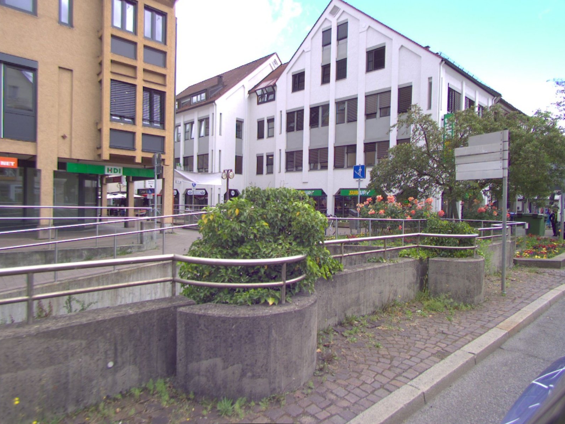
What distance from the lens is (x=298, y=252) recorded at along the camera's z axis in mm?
12078

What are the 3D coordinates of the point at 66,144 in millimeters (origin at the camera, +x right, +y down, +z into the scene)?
(-8235, -2479, 12857)

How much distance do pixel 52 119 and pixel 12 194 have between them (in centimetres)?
386

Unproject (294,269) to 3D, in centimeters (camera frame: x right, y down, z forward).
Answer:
(39, 190, 1211)

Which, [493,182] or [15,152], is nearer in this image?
[15,152]

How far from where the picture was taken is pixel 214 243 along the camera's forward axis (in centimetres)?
329

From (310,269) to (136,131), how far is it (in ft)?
28.8

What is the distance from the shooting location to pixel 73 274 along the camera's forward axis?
350 inches

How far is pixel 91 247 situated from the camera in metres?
10.6

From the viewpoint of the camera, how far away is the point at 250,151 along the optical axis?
34719 mm

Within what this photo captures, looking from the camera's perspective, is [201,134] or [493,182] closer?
[493,182]

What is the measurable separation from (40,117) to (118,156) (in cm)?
298

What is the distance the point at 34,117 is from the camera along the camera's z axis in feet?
40.0

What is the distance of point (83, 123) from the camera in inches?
519

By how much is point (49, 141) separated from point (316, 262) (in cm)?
1060

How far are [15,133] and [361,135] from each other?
20.7m

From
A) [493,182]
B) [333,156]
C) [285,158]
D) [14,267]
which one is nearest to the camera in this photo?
[14,267]

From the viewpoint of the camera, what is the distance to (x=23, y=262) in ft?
30.7

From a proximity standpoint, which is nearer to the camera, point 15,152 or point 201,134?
point 15,152

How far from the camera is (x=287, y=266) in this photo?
12.1 m

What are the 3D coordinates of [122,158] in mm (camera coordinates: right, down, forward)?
(-6737, -2156, 14391)

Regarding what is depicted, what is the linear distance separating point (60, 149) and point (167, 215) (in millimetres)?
6568

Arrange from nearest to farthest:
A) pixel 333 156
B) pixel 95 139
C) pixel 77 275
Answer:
pixel 77 275 → pixel 95 139 → pixel 333 156
